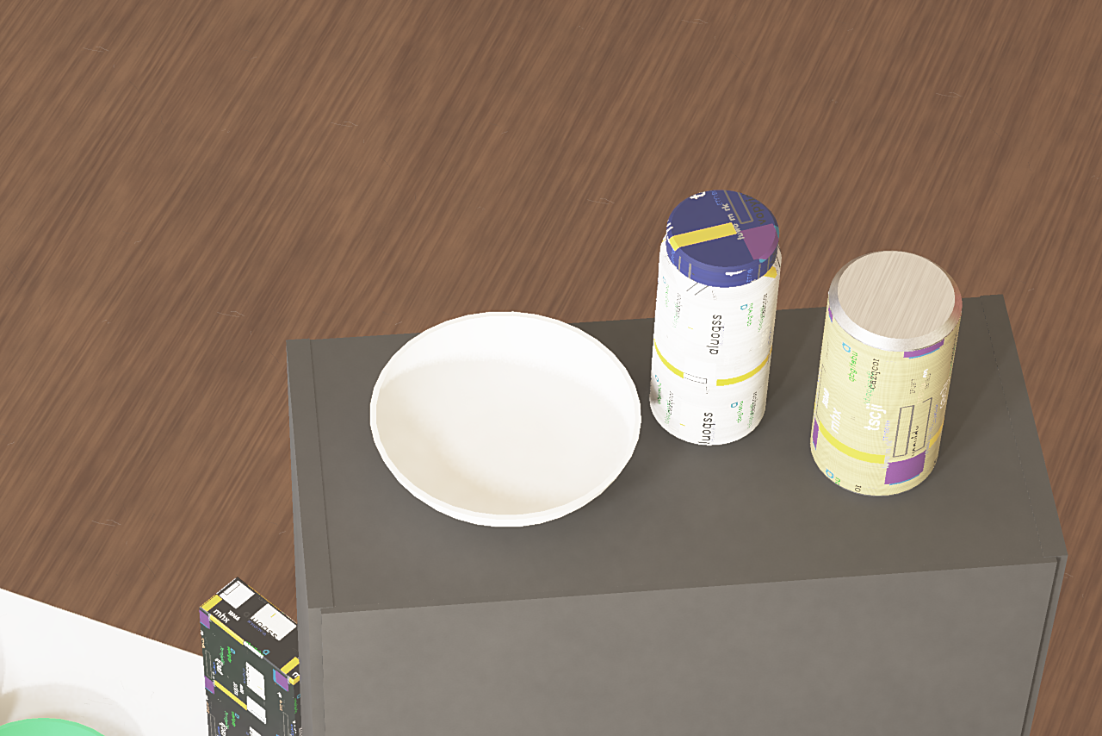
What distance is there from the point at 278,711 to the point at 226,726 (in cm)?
8.4

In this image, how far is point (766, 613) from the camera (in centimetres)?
190.9

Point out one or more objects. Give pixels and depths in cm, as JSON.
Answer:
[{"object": "jar", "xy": [715, 317], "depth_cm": 186.3}]

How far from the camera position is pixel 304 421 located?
194.9 centimetres

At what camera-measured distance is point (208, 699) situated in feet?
8.15

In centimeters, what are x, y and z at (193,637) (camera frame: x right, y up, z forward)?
(-32.6, -24.5, 342.9)

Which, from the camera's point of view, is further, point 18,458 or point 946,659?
point 18,458

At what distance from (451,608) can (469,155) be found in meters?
1.99

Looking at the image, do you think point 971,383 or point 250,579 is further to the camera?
point 250,579

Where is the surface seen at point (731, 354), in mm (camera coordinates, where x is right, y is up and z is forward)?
(90, 7, 1886)

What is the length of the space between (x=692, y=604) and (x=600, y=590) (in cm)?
4.9

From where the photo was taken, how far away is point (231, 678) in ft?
8.00

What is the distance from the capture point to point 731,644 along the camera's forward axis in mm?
1926

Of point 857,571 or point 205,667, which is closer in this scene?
point 857,571

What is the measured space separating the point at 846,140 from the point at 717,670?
6.468 ft

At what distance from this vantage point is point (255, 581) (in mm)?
3472

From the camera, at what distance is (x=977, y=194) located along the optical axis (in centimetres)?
381.7

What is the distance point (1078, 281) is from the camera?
374.3 cm
